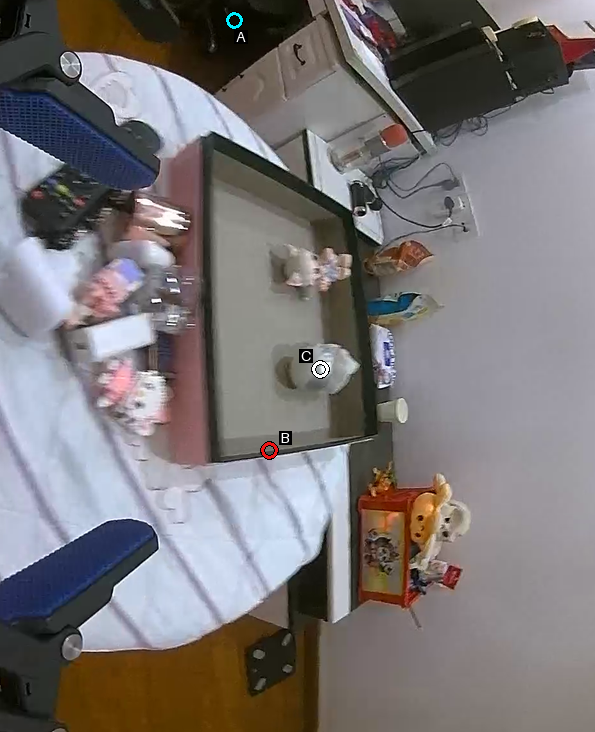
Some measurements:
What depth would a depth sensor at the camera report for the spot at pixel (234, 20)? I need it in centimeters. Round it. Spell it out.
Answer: One hundred twenty centimetres.
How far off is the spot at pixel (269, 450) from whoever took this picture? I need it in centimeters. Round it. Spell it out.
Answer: Thirty-two centimetres.
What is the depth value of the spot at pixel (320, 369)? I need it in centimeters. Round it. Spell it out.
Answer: Thirty-nine centimetres.
